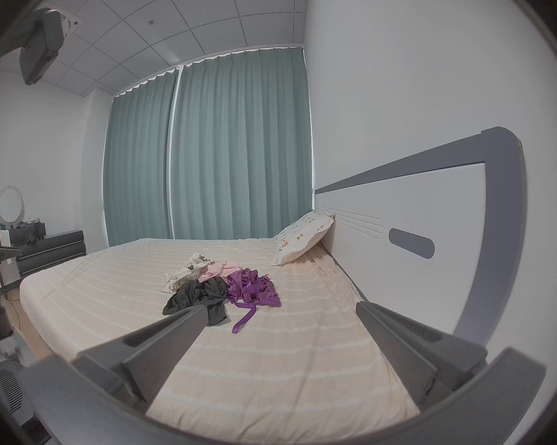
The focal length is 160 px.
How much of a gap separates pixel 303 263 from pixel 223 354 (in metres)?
0.660

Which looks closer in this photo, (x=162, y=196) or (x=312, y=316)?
(x=312, y=316)

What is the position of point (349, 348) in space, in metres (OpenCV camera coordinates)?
(0.177, 0.313, 0.326)

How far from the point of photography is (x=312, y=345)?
35.2 centimetres

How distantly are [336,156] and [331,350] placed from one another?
0.904 meters

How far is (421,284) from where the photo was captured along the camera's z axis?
244 millimetres

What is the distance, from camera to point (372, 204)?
47.4cm

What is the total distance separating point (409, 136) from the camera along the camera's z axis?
0.896 ft

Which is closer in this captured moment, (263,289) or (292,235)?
(263,289)

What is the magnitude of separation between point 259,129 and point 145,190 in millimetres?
1772

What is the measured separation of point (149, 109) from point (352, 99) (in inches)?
109.51

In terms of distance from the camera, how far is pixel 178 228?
1.951 meters

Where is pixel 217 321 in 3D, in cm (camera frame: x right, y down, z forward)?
(-18.4, 29.9, 43.0)

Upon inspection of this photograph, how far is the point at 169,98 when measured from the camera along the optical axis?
1.710 metres

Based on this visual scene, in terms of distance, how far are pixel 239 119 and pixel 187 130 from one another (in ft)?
2.321

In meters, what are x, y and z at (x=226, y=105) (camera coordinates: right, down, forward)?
(-0.635, -1.455, 1.719)

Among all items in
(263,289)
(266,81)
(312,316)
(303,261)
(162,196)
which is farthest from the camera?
(162,196)

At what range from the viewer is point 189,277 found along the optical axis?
59.1 cm

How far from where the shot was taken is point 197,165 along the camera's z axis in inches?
72.18

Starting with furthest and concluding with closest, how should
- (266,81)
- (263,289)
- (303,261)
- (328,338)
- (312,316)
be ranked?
(266,81) > (303,261) > (263,289) > (312,316) > (328,338)

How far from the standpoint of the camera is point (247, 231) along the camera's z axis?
1916 mm

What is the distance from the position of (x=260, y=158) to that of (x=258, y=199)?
471mm

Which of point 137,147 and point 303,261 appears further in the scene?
point 137,147
